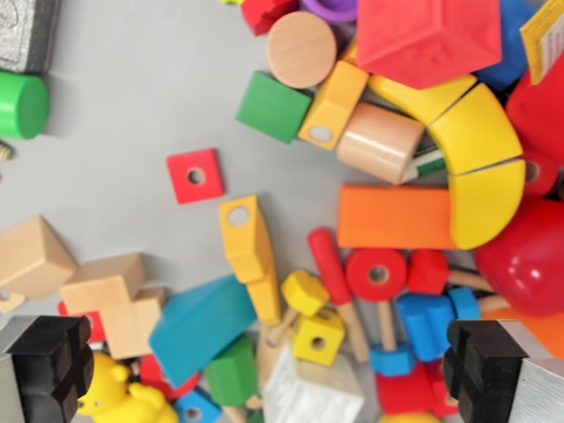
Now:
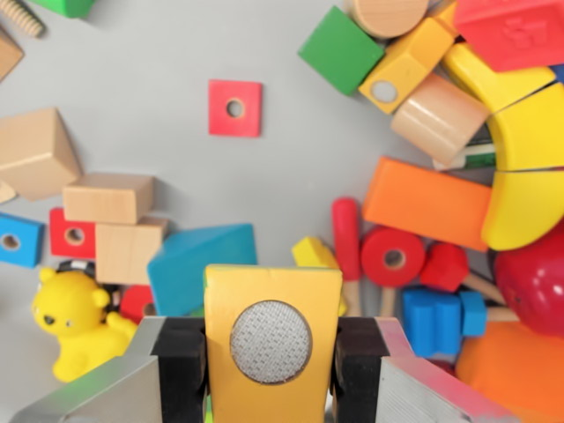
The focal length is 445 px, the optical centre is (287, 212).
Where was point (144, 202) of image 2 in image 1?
[138, 277]
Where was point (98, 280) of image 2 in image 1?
[114, 357]
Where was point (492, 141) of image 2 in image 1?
[437, 147]
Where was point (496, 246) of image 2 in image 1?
[464, 245]
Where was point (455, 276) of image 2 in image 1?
[438, 278]
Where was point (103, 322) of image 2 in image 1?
[128, 394]
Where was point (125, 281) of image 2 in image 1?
[138, 353]
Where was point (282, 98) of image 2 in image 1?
[236, 155]
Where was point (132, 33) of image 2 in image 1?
[89, 133]
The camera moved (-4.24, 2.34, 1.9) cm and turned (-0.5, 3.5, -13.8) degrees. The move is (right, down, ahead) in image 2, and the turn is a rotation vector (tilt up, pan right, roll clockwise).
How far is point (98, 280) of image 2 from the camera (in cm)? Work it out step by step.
Match in image 1: (114, 357)
Lens distortion: small
With the camera's turn undone = (114, 357) rotated by (0.5, -3.5, 13.8) degrees = (52, 307)
Parallax in x = 52 - 98 = -46 px
Pixels from centre = 52 - 287 = -235 px
Depth = (focal length × move right - pixels from centre × move ahead) / parallax = (445 × (-4.24) - (-235) × 1.9) / (-46) = (-1886.8 - (-446.5)) / (-46) = -1440.3 / (-46) = 31.3 cm
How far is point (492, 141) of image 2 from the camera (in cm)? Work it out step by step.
Match in image 1: (437, 147)
Lens distortion: small
With the camera's turn undone = (437, 147) rotated by (0.5, -3.5, 13.8) degrees = (419, 178)
Parallax in x = 419 - 492 = -73 px
Pixels from centre = 419 - 287 = 132 px
Depth = (focal length × move right - pixels from centre × move ahead) / parallax = (445 × (-4.24) - 132 × 1.9) / (-73) = (-1886.8 - 250.8) / (-73) = -2137.6 / (-73) = 29.3 cm
